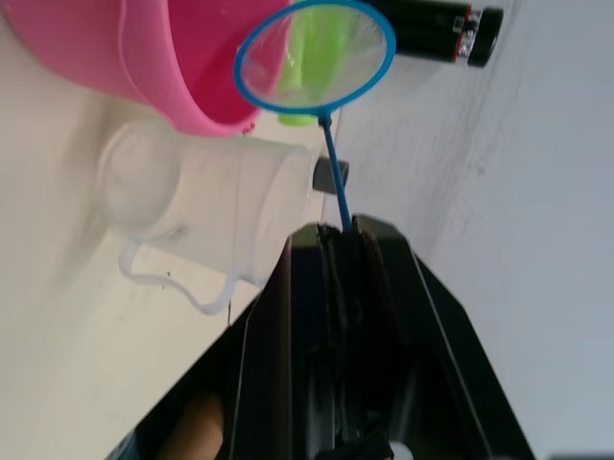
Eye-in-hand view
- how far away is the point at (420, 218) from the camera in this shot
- 72.5 centimetres
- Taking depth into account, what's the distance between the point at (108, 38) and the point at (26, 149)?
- 8.4 centimetres
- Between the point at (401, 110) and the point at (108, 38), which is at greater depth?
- The point at (401, 110)
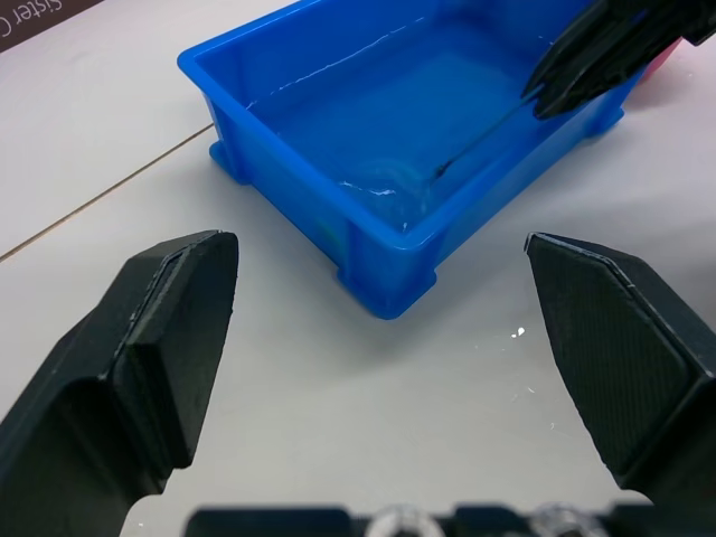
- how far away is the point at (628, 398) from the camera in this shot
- 6.6 centimetres
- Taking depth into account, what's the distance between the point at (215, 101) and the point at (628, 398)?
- 22.6 centimetres
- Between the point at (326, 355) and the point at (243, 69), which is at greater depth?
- The point at (243, 69)
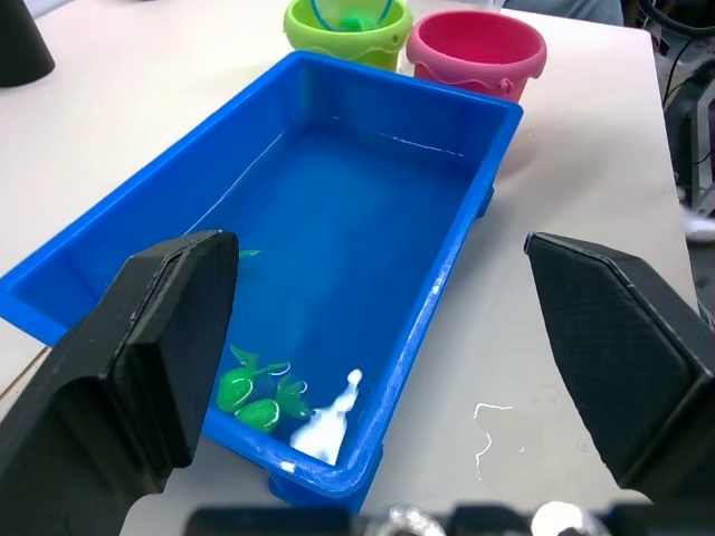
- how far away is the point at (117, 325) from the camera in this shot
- 5.8 centimetres
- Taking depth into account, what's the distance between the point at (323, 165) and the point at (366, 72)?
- 8.3 centimetres
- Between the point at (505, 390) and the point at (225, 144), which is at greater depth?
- The point at (225, 144)
